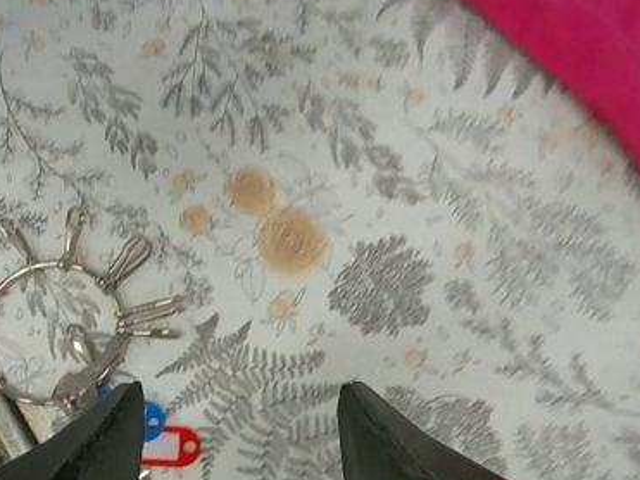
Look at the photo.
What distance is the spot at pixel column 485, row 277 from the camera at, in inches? around 15.9 inches
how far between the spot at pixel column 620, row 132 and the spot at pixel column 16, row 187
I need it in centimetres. around 36.5 centimetres
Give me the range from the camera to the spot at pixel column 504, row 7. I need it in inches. around 18.2 inches
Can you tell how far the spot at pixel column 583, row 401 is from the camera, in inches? around 15.0 inches
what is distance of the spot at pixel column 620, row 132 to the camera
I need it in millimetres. around 434 millimetres
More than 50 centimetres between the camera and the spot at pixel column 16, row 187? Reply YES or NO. NO
